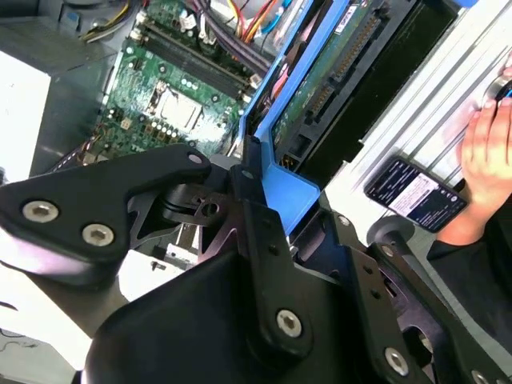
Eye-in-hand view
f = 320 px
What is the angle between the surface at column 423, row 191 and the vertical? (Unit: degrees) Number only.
89
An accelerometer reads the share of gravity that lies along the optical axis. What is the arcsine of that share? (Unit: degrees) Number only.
59
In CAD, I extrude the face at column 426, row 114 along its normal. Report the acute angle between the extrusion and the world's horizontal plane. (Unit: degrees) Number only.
90
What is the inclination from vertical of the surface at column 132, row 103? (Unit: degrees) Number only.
87
